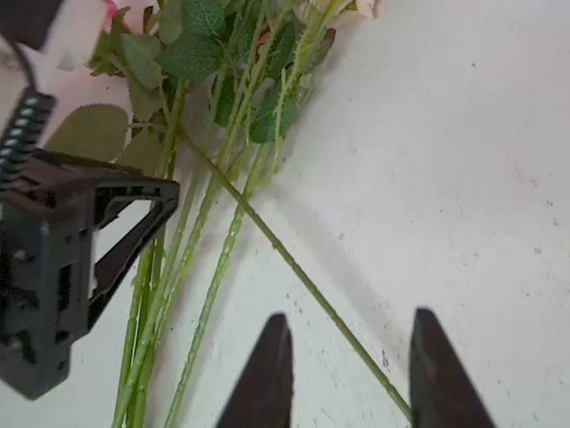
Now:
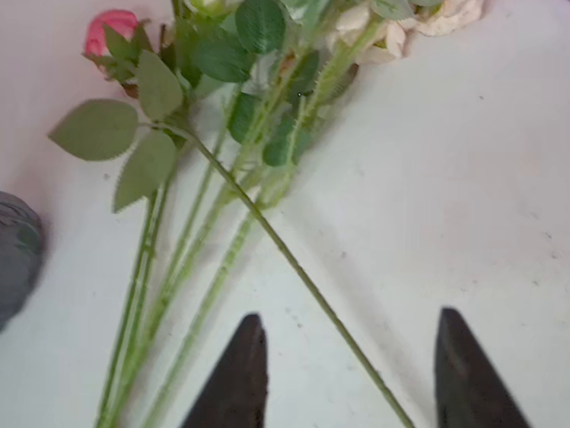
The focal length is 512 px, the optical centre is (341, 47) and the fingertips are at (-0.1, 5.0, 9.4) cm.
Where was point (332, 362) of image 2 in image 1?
[334, 346]
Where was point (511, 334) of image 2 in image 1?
[515, 305]
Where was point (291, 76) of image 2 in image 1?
[268, 51]
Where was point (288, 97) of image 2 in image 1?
[268, 72]
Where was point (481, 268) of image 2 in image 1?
[481, 239]
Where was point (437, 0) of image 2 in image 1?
out of view
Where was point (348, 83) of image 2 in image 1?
[327, 49]
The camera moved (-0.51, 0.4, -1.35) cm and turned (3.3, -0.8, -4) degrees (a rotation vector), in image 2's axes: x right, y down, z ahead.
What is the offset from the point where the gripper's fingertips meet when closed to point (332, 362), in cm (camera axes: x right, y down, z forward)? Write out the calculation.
Match in image 1: (334, 346)
Lens distortion: small
With the camera's turn undone = (334, 346) rotated by (-3.3, 0.8, 4) degrees = (318, 386)
Shift in y = 386 - 362 = 24 px
Pixels from centre = 386 - 47 = 339 px
Depth = (focal length * move down - pixels from centre * move ahead) / shift = (512 * 0.4 - 339 * (-1.35)) / 24 = (204.8 - (-457.65)) / 24 = 662.45 / 24 = 27.6 cm
Right of the camera ~ -0.4 cm
Down from the camera ~ 15.9 cm
Offset = (right, down, depth) - fingertips = (-0.4, 15.9, 27.6) - (-0.1, 5.0, 9.4) = (-0.3, 10.9, 18.2) cm
Between the fingers? no
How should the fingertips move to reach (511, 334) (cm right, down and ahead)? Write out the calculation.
Match in image 1: (515, 305)
Lens distortion: small, but non-square pixels can throw off triangulation
Depth by eye ~ 24.9 cm
Right of the camera ~ 8.4 cm
Down from the camera ~ 13.1 cm
Offset = (right, down, depth) - fingertips = (8.4, 13.1, 24.9) - (-0.1, 5.0, 9.4) = (8.5, 8.1, 15.5) cm
Between the fingers? no
